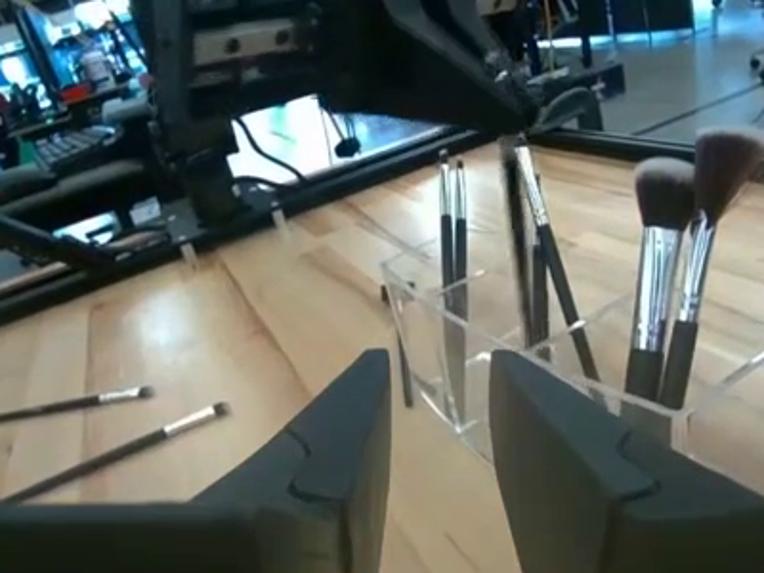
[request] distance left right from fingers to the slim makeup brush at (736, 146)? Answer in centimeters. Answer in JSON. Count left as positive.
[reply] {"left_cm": -10.9}
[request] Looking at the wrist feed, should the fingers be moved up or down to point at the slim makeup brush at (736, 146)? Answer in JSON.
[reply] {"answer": "up"}
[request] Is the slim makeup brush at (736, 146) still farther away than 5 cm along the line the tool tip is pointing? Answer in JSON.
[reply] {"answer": true}
